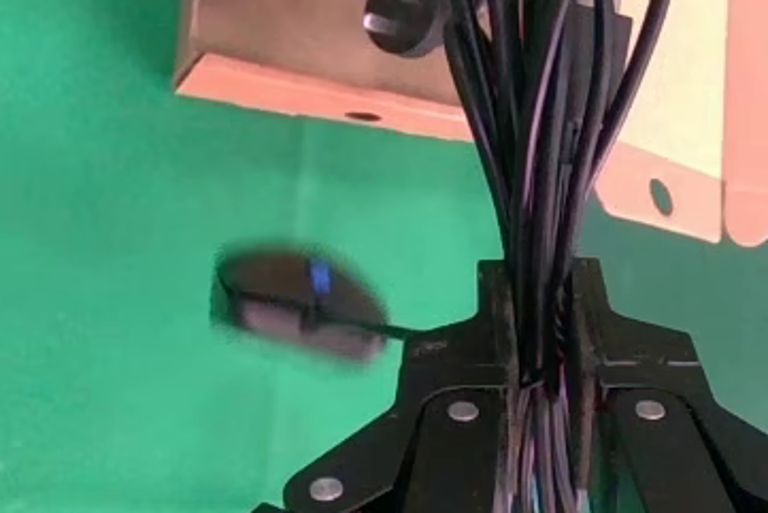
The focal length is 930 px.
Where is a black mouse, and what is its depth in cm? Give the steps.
Pixel: (290, 296)
Edge pixels: (217, 273), (385, 321)
Size in pixels = sqrt((385 - 217)**2 + (321 - 273)**2) = 175 px
True size ~ 8.8 cm
Depth = focal length * true size / size in pixels = 930 * 8.8 / 175 = 46.8 cm
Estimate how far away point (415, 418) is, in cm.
11.6
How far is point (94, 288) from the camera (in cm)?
41.8
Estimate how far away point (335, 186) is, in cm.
47.3
